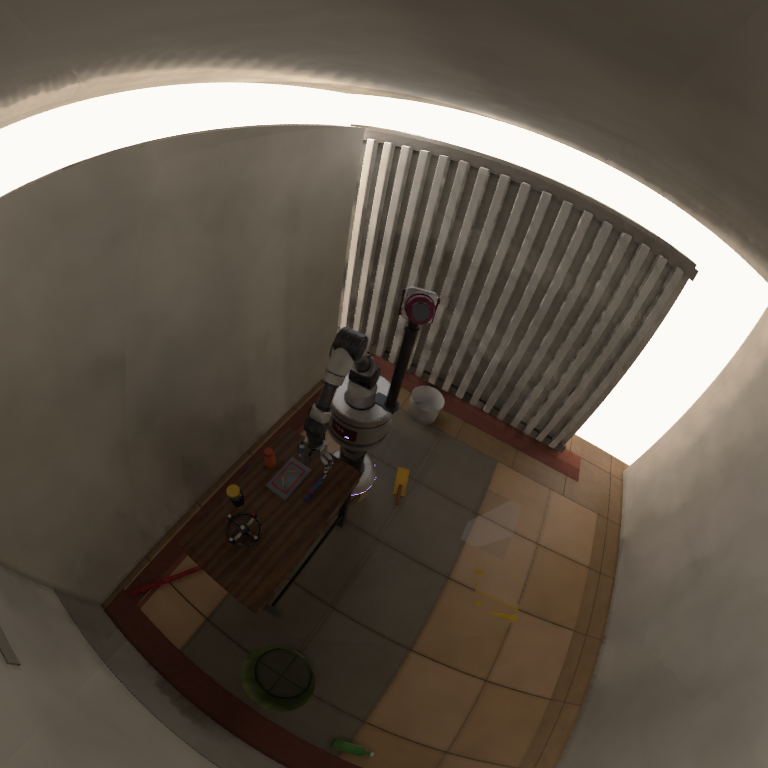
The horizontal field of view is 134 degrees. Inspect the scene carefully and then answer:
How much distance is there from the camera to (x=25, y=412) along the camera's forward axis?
2.339 ft

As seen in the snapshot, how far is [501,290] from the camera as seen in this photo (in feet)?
8.007

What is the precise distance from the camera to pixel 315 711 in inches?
49.35

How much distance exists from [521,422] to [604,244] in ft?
6.124

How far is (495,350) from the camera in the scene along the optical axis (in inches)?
109.72

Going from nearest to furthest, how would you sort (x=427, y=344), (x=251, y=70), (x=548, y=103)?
(x=548, y=103) → (x=251, y=70) → (x=427, y=344)

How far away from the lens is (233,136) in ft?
3.401

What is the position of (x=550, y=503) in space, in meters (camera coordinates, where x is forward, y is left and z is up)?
(2.594, -1.514, -1.087)

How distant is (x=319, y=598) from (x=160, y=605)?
112.2cm

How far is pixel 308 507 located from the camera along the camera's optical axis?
4.880ft

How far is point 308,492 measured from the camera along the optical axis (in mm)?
1543

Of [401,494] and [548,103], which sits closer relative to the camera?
[548,103]

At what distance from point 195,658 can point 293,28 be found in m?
2.859

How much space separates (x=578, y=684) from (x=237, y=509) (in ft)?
9.058

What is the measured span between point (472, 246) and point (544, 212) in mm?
650

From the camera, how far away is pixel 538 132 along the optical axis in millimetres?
1638

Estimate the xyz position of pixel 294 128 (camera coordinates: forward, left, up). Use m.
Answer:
(1.285, 0.458, 1.308)

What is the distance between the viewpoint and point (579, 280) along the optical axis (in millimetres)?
1989

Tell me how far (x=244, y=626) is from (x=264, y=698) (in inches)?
20.10

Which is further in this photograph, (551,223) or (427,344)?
(427,344)

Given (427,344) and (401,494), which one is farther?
(427,344)

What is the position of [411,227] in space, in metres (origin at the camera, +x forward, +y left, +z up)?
(2.433, -0.221, 1.257)

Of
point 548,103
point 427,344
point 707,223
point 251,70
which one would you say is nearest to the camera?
point 548,103
